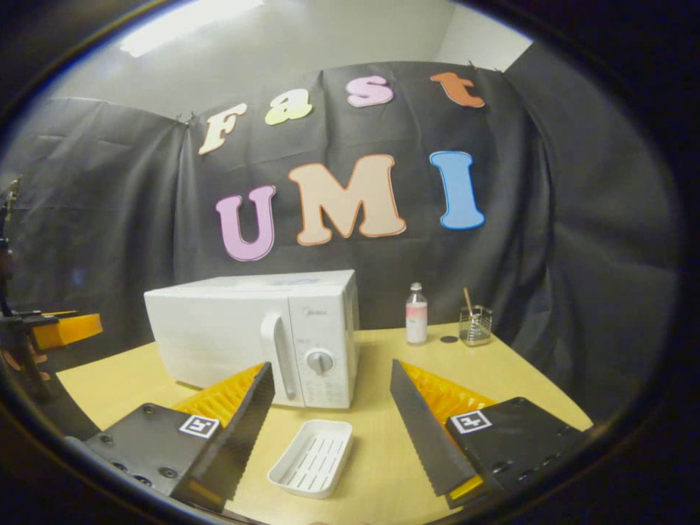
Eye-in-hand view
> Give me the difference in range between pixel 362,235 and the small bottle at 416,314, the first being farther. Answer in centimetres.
13.7 centimeters
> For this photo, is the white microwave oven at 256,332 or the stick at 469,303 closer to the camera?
the white microwave oven
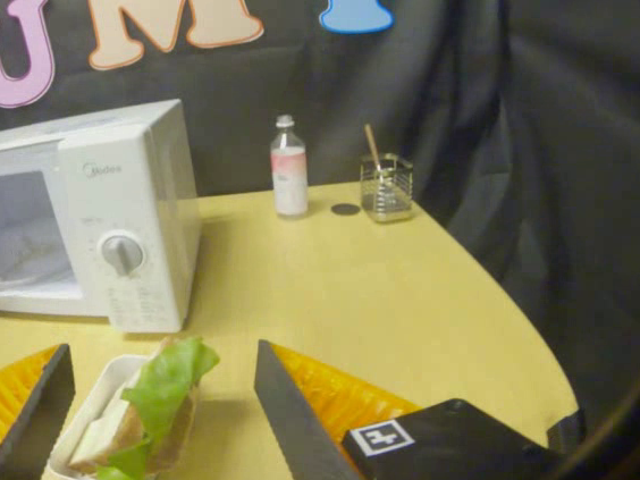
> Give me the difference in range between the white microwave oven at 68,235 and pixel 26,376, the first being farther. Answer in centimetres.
19.6 centimeters
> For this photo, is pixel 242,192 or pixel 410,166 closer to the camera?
pixel 410,166
